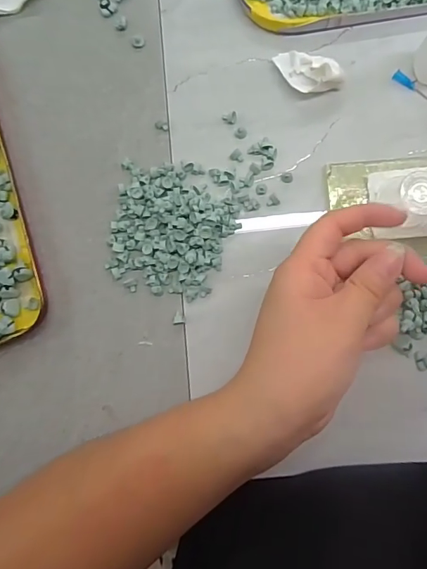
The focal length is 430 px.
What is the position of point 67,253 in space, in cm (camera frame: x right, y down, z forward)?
(-10.2, -2.4, 31.6)

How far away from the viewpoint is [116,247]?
0.305 meters

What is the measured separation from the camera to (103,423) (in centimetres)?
31.3

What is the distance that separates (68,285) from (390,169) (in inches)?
9.47

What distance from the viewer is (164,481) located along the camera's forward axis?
0.754ft

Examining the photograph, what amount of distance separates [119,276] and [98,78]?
0.148m

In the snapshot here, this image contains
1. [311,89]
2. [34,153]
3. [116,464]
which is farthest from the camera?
[34,153]

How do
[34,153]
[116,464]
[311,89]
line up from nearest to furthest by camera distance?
[116,464] < [311,89] < [34,153]

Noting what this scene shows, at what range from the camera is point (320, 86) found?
0.285 metres

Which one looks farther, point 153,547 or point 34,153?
point 34,153

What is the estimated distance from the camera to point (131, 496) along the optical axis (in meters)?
0.237

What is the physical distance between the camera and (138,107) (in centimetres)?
30.9

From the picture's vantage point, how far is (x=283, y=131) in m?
0.302

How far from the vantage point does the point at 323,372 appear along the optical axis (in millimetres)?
207

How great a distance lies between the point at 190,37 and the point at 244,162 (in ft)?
0.350

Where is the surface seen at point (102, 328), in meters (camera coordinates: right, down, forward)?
(-0.076, 0.028, 0.315)

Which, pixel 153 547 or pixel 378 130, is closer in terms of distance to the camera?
pixel 153 547

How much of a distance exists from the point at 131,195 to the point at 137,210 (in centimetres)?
1.1

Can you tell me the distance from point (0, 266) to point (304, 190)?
0.713 ft

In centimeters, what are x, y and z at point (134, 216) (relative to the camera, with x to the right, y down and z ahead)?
(-5.4, -4.9, 30.6)

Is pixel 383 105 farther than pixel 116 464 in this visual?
Yes

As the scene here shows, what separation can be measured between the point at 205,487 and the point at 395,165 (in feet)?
0.765

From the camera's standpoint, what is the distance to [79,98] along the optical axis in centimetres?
31.2
